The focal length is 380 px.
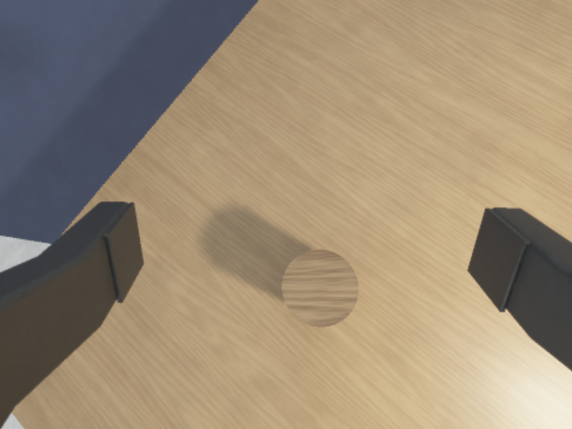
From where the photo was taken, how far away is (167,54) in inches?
28.24

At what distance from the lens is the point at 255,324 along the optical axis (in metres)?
0.35

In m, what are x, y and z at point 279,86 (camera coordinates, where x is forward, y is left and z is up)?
(0.392, 0.008, 0.134)

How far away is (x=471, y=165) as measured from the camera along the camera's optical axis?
353mm

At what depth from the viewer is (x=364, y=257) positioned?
348 millimetres

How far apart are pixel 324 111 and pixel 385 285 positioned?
0.18 meters

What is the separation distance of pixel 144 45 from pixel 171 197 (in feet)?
1.38

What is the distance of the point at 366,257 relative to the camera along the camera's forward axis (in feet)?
1.14

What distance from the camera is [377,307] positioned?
1.112 feet

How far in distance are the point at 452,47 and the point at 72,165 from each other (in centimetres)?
65.7

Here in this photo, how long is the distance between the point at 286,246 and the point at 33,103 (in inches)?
18.80

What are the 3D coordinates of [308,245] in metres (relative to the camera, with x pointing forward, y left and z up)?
(0.356, -0.021, -0.029)

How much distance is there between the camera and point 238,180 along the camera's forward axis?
0.38 m

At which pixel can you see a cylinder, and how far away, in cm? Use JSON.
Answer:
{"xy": [320, 288], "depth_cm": 26.8}

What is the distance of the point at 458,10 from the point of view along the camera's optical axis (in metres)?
0.39

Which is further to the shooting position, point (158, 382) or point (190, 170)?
point (190, 170)
